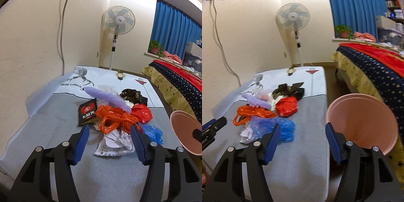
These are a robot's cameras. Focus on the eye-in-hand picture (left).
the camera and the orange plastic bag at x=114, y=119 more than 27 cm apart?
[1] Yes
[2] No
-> [2]
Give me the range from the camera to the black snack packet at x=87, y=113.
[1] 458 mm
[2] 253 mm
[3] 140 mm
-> [2]
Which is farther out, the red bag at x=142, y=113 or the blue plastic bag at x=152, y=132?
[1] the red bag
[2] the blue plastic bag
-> [1]
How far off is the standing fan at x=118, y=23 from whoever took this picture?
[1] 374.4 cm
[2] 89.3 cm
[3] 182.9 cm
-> [2]
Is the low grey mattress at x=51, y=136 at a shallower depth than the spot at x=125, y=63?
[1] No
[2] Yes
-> [2]
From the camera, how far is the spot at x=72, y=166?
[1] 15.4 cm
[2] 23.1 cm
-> [1]
